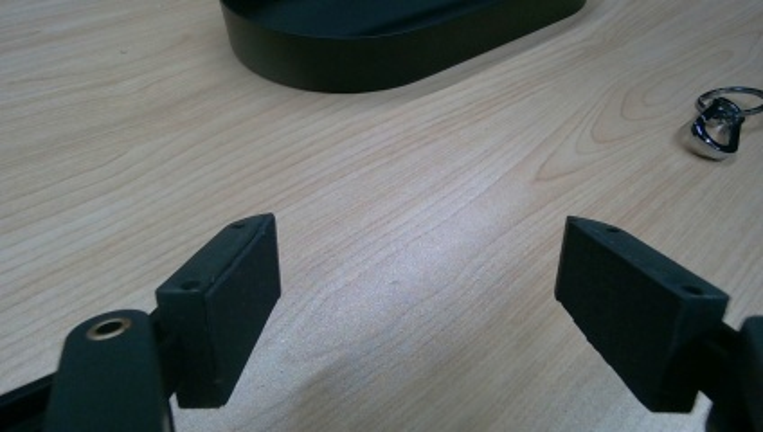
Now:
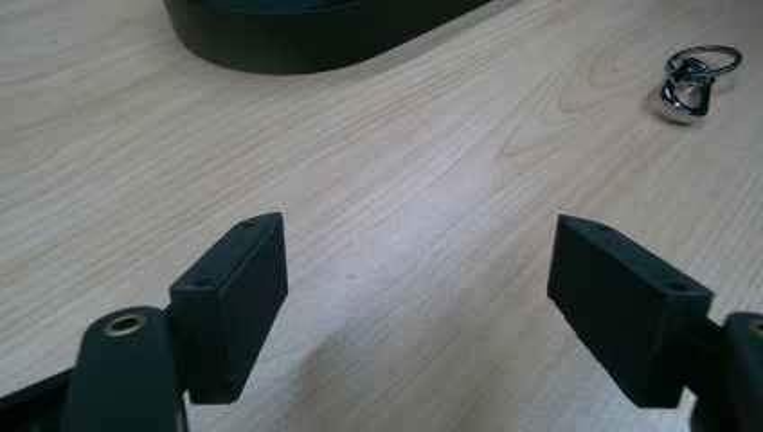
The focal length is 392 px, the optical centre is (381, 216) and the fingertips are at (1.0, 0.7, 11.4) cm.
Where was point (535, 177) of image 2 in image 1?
[569, 201]
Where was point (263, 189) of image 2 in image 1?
[314, 197]
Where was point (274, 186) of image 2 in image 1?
[324, 195]
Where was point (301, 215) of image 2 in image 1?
[349, 223]
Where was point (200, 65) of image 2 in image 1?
[255, 80]
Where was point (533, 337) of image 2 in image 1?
[569, 351]
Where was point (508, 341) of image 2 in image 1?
[544, 353]
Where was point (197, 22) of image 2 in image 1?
[252, 40]
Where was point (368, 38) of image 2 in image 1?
[413, 63]
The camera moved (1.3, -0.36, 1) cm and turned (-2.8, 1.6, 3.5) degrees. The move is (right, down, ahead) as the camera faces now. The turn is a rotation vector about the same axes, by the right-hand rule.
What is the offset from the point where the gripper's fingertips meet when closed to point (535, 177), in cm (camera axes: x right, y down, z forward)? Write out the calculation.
In image 1: (569, 201)
Lens distortion: small
Corrected for the turn = (569, 201) rotated by (2.8, -1.6, -3.5) degrees = (555, 171)
Parallax in x = 555 − 535 = 20 px
Pixels from centre = 555 − 381 = 174 px
Depth = (focal length × move right − pixels from centre × move ahead) ÷ parallax = (392 × 1.3 − 174 × 1) ÷ 20 = (509.6 − 174) ÷ 20 = 335.6 ÷ 20 = 16.8 cm
Right of the camera = (x − centre x) × depth ÷ focal length = (535 − 381) × 16.8 ÷ 392 = 6.6 cm
Down from the camera = (y − centre y) × depth ÷ focal length = (177 − 216) × 16.8 ÷ 392 = -1.7 cm
From the fingertips = (right, down, depth) − fingertips = (6.6, -1.7, 16.8) − (1.0, 0.7, 11.4) = (5.6, -2.4, 5.4) cm
Between the fingers? no
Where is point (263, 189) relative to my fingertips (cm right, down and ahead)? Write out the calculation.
In image 1: (314, 197)
Lens distortion: small
Corrected for the turn = (314, 197) rotated by (2.8, -1.6, -3.5) degrees = (301, 182)
Parallax in x = 301 − 263 = 38 px
Pixels from centre = 301 − 381 = -80 px
Depth = (focal length × move right − pixels from centre × move ahead) ÷ parallax = (392 × 1.3 − (-80) × 1) ÷ 38 = (509.6 − (-80)) ÷ 38 = 589.6 ÷ 38 = 15.5 cm
Right of the camera = (x − centre x) × depth ÷ focal length = (263 − 381) × 15.5 ÷ 392 = -4.7 cm
Down from the camera = (y − centre y) × depth ÷ focal length = (189 − 216) × 15.5 ÷ 392 = -1.1 cm
From the fingertips = (right, down, depth) − fingertips = (-4.7, -1.1, 15.5) − (1.0, 0.7, 11.4) = (-5.7, -1.8, 4.1) cm
Between the fingers? no
